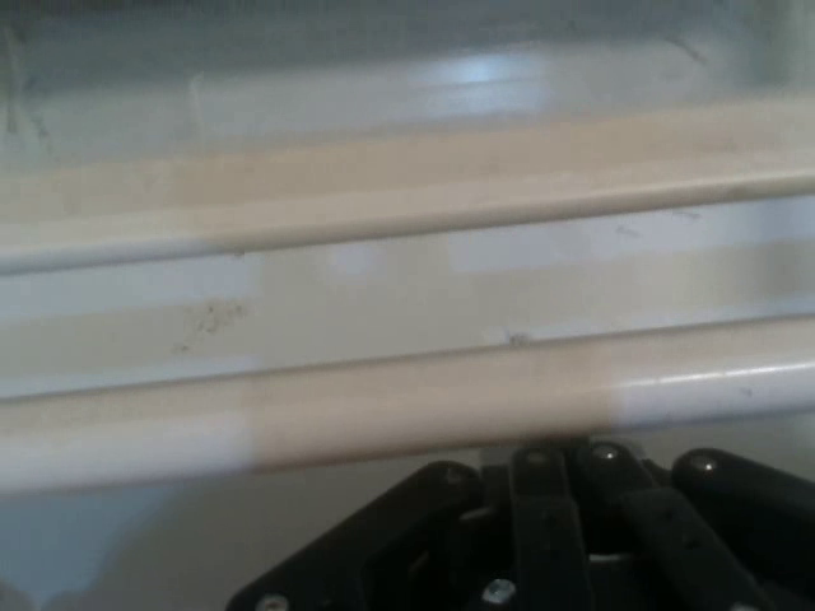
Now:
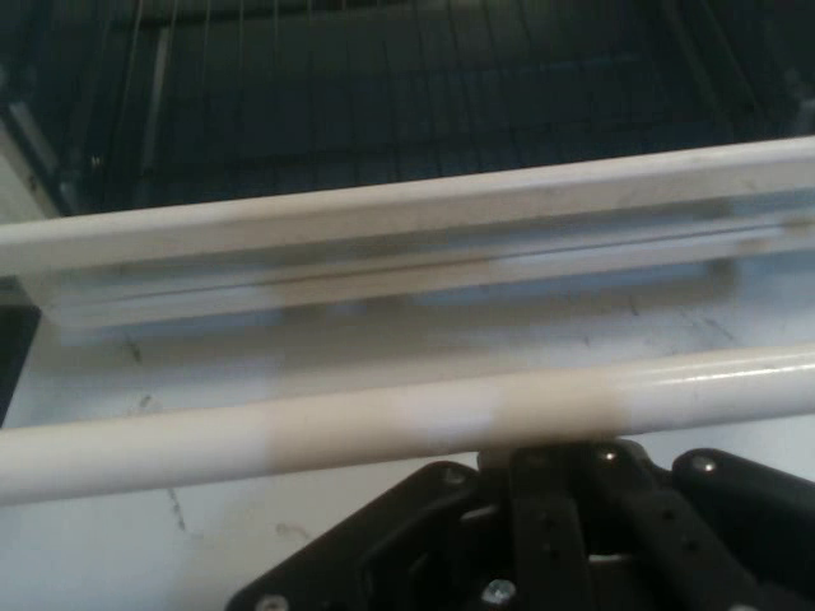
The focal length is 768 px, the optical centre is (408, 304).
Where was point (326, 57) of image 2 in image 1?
out of view
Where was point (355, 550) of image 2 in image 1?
on the gripper
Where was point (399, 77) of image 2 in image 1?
out of view
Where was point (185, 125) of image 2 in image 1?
out of view
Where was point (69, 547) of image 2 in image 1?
out of view
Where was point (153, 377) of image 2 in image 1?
[39, 66]
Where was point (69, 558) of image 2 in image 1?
out of view
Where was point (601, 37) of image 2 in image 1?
out of view
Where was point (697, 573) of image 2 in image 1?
on the gripper
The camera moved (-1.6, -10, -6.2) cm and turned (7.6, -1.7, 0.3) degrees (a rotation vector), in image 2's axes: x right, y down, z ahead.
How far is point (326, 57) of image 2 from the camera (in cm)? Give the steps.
In image 1: out of view, so can't triangulate
Estimated depth ≈ 55.6 cm
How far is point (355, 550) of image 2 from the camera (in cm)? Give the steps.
In image 1: it moves with the camera, so can't triangulate
Estimated depth ≈ 11.1 cm
